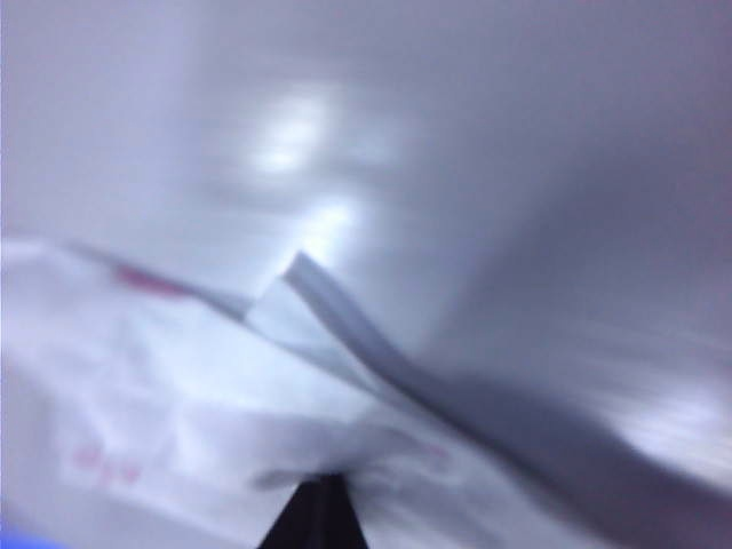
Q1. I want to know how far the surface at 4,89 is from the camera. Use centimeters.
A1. about 9.0 centimeters

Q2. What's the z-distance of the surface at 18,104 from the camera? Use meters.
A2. about 0.091 meters

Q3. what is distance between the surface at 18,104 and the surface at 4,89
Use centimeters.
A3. about 0.3 centimeters

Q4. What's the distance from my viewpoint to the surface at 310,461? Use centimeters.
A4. about 11.0 centimeters

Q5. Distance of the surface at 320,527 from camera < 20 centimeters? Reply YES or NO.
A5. YES

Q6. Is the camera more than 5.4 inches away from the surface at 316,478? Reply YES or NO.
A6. NO

